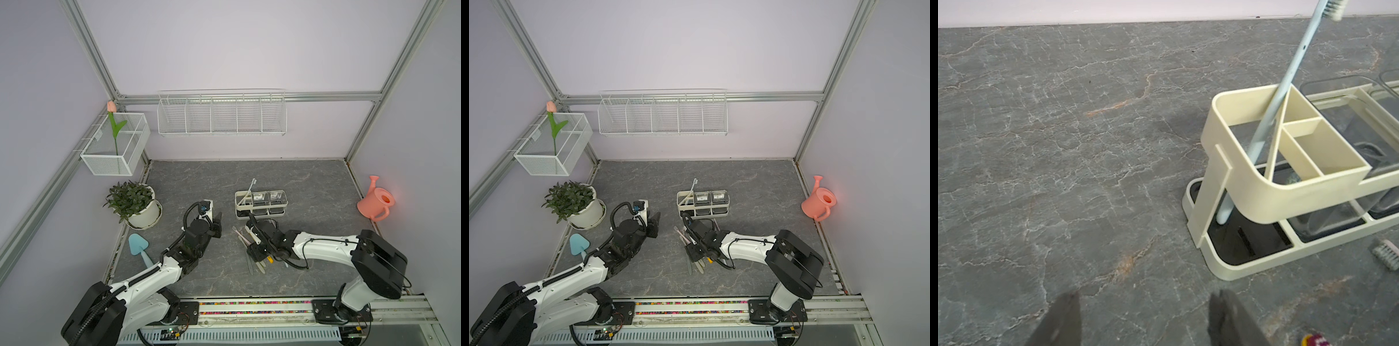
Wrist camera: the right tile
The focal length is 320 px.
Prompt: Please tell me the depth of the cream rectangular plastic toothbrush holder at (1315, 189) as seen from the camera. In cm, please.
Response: I'd estimate 18.3 centimeters.

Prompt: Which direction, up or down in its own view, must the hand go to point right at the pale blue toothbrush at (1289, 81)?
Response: Direction: up.

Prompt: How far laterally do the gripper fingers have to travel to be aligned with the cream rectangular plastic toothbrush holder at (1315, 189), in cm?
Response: Close to 10.0 centimeters to the right.

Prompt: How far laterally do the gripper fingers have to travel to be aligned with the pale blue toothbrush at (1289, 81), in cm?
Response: 10.7 centimeters to the right.

